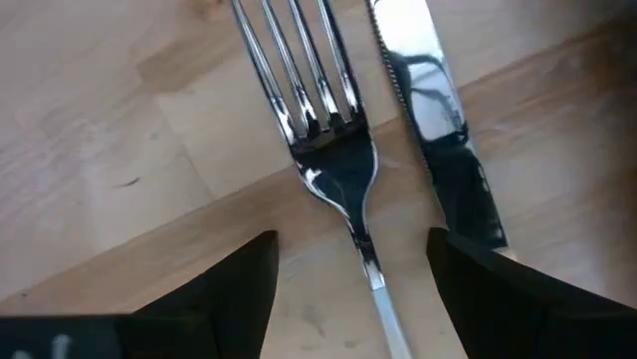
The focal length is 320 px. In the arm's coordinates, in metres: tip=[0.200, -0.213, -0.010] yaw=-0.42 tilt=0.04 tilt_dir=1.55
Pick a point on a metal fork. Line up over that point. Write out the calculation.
Metal fork: pixel (332, 149)
Spot straight below the gripper: (350, 239)
Gap right in the image ~ -0.006 m
Gap up in the image ~ 0.030 m
Image right, in the arm's axes = (cos(yaw), sin(yaw)) = (cos(-0.42), sin(-0.42)) = (0.913, -0.408)
Image up, in the arm's axes = (-sin(yaw), cos(yaw)) = (0.408, 0.913)
Move = gap right * image right + gap up * image up = -0.006 * (0.913, -0.408) + 0.030 * (0.408, 0.913) = (0.007, 0.030) m
New position = tip + move = (0.200, -0.213) + (0.007, 0.030) = (0.207, -0.183) m
Distance to move = sqrt(0.007**2 + 0.030**2) = 0.031 m
Lined up to begin with (within 0.02 m)? 0.031 >= 0.02, so no
